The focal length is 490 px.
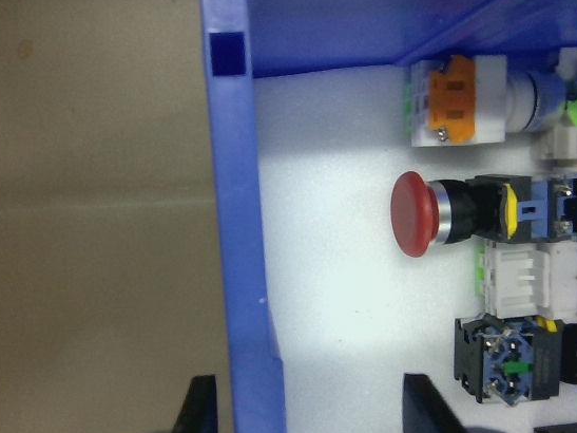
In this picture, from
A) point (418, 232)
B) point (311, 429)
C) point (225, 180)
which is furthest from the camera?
point (311, 429)

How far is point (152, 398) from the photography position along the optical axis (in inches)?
9.02

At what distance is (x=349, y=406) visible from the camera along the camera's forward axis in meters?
0.234

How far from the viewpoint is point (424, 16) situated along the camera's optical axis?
15.1cm

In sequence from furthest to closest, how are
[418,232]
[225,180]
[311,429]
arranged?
[311,429], [418,232], [225,180]

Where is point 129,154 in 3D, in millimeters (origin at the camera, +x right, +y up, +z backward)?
(-72, 28, -219)

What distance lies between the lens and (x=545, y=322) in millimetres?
215

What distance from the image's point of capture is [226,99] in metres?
0.115

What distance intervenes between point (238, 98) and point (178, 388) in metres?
0.164

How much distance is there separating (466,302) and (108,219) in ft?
0.566

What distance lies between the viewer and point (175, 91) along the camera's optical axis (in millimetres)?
219

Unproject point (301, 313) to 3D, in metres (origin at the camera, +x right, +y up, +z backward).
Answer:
(0.006, -0.045, -0.227)

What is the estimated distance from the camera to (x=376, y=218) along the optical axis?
23.0 centimetres

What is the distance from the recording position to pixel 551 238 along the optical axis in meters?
0.201

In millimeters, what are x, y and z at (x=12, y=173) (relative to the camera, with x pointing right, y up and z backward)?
(-123, 19, -215)

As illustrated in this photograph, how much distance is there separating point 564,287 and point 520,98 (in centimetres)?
8.1

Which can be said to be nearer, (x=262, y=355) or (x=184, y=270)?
(x=262, y=355)

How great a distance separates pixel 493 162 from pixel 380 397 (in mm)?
123

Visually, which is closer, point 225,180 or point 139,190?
point 225,180

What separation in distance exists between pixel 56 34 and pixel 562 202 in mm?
226

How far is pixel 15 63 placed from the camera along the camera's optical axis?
0.694 ft

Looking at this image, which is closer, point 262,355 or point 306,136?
point 262,355

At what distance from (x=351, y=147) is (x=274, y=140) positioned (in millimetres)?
35
